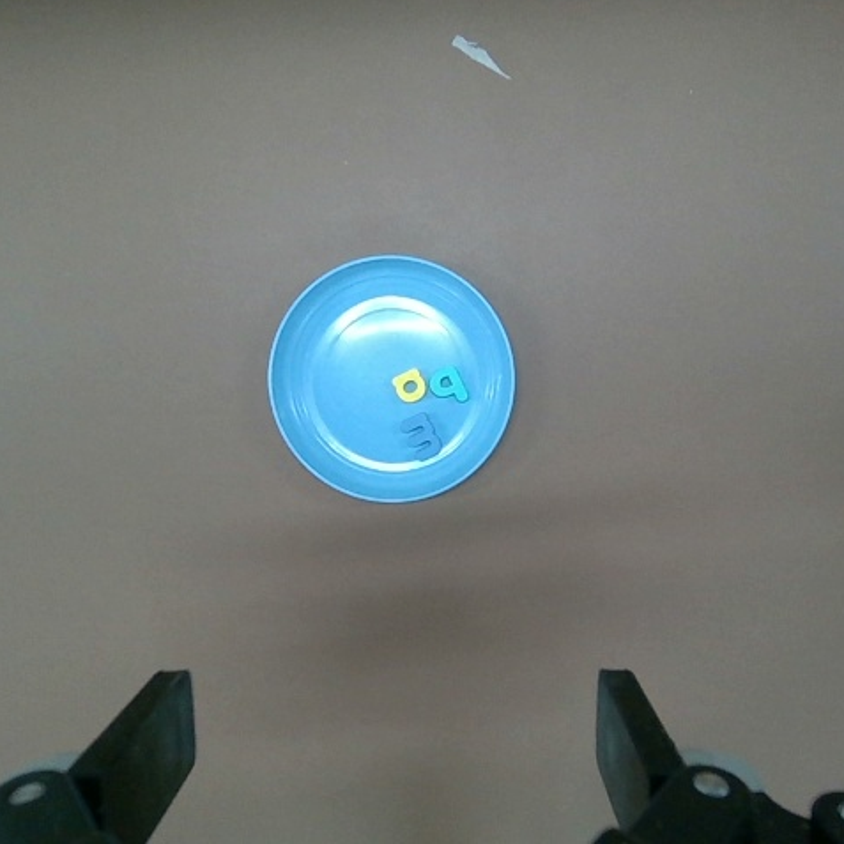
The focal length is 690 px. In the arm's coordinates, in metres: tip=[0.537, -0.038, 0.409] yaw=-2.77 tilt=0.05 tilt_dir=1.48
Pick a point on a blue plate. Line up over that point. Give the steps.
Blue plate: pixel (390, 356)
Where the gripper would land: (439, 438)
Offset right in the image ≈ -0.039 m
Offset up in the image ≈ 0.068 m
Image right, in the arm's axes = (cos(yaw), sin(yaw)) = (cos(-2.77), sin(-2.77)) = (-0.932, -0.363)
Image up, in the arm's axes = (-sin(yaw), cos(yaw)) = (0.363, -0.932)
Move = offset right × image right + offset up × image up = -0.039 × (-0.932, -0.363) + 0.068 × (0.363, -0.932) = (0.061, -0.049) m
New position = tip + move = (0.537, -0.038) + (0.061, -0.049) = (0.598, -0.087) m
Distance to move = √(0.061² + (-0.049)²) = 0.078 m
Already lined up (within 0.02 m)? 0.078 ≥ 0.02, so no
